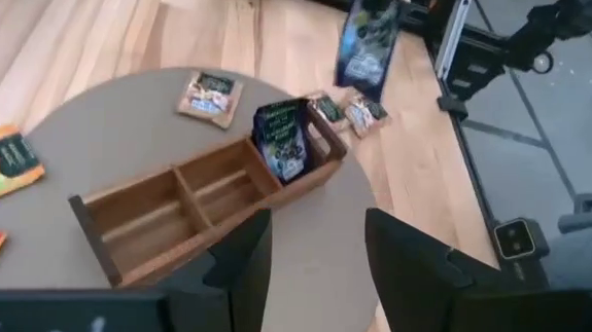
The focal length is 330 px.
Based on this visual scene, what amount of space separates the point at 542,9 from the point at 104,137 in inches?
32.04

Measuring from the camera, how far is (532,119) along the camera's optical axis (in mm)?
2318

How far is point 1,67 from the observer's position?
0.328 metres

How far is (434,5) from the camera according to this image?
0.626m

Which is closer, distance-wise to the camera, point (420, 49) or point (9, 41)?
point (9, 41)

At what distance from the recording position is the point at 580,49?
130.02 inches

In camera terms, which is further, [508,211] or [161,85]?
[508,211]

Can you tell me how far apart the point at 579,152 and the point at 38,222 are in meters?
2.974

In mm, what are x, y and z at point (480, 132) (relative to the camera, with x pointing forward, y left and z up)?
(2019, -1110, 205)

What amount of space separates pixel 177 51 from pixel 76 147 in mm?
177

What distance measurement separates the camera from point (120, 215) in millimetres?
287

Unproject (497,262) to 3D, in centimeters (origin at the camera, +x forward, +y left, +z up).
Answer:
(43.4, -26.2, -12.6)

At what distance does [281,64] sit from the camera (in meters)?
0.479

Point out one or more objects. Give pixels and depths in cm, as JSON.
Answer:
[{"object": "held sachet", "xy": [367, 36], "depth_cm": 22.0}]

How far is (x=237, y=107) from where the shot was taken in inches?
16.09

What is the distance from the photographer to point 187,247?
0.254 meters

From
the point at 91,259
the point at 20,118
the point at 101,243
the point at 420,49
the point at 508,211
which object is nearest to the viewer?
the point at 101,243

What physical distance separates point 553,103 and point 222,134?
3008 mm
